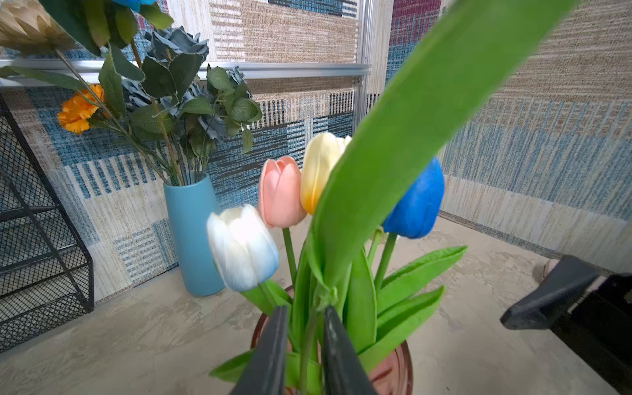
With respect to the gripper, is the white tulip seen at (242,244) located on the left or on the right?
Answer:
For the white tulip seen at (242,244), it's left.
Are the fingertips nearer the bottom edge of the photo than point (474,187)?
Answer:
Yes.
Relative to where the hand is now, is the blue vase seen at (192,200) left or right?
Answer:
left
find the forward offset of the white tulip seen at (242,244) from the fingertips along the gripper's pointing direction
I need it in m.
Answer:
It's 0.029 m.
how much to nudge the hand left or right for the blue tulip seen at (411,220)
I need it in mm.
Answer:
About 55 mm right, I think.
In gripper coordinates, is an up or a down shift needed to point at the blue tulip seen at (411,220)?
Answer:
It's up.
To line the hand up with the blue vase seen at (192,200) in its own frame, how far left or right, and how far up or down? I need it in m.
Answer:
Shift 0.178 m left and 0.088 m down.
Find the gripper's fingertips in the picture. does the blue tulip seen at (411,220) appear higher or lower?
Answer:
The blue tulip seen at (411,220) is higher in the picture.
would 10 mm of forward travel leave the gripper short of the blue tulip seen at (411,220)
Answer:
yes
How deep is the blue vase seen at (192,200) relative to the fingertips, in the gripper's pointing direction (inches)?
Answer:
That'd be 10.1 in.
